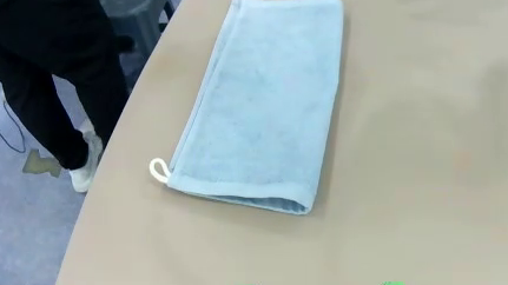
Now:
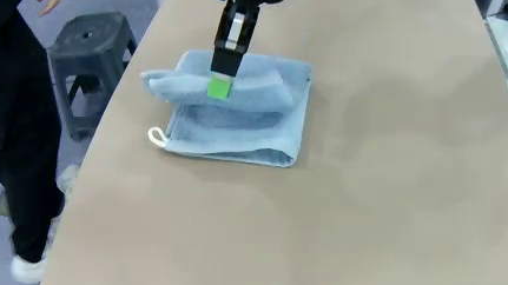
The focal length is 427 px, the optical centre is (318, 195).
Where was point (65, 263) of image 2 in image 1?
[92, 232]
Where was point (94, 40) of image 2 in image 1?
[130, 2]
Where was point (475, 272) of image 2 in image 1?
[501, 267]
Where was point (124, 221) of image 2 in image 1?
[153, 193]
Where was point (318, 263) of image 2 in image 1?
[346, 246]
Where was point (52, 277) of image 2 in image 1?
[78, 246]
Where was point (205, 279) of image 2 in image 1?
[232, 256]
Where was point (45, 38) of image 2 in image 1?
out of view
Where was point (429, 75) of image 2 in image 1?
[470, 60]
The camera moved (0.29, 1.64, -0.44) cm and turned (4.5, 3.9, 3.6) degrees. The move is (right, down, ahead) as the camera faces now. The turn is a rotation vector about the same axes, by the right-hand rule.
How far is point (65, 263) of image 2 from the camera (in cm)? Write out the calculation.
Same point in image 1: (92, 232)
Lens distortion: too large to triangulate
Depth ≈ 40.7 cm
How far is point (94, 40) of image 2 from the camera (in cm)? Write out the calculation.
Same point in image 1: (130, 2)
Lens distortion: too large to triangulate
Depth ≈ 130.3 cm
